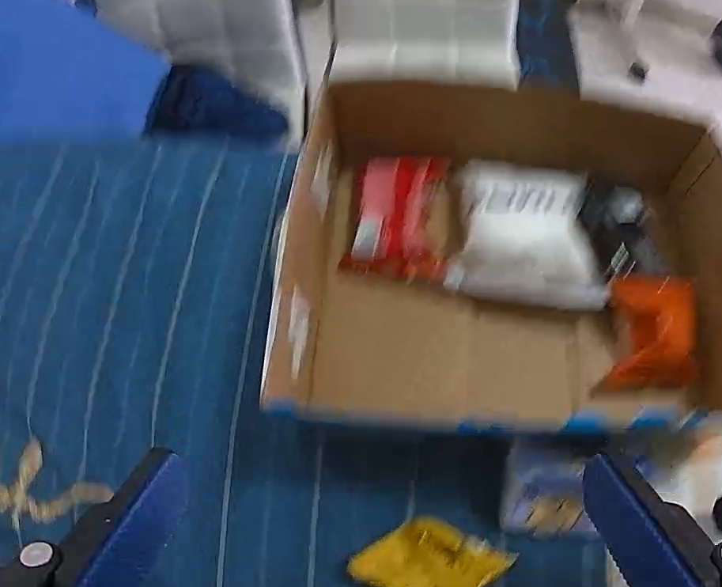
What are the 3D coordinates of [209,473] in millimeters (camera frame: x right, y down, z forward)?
(-108, 125, 313)

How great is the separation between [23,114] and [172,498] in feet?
2.198

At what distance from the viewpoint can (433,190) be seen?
1.225 ft

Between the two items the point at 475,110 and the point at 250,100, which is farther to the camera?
the point at 250,100

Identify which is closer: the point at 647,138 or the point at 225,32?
the point at 647,138

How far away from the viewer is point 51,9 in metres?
0.516

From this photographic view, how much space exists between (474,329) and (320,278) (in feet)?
0.394

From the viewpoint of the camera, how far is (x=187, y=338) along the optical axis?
0.356m

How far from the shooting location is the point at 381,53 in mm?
926

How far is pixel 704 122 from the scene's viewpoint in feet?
0.993

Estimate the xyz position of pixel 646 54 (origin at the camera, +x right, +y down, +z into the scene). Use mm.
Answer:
(1136, -983, 1537)

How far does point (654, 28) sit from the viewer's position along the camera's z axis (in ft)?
5.359

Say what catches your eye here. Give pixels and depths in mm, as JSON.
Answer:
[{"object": "white packet", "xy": [527, 235], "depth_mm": 325}, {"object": "red packet", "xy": [396, 219], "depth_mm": 357}, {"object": "light blue packet", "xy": [538, 488], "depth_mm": 267}, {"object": "open cardboard box", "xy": [523, 397], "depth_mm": 328}, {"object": "yellow packet", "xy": [432, 567], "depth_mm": 270}, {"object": "orange packet", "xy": [653, 334], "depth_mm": 292}]

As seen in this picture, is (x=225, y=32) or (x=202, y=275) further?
(x=225, y=32)

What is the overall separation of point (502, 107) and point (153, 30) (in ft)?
2.398

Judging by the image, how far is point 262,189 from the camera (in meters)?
0.412

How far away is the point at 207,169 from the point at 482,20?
731 mm

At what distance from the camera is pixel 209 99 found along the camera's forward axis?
0.780 metres
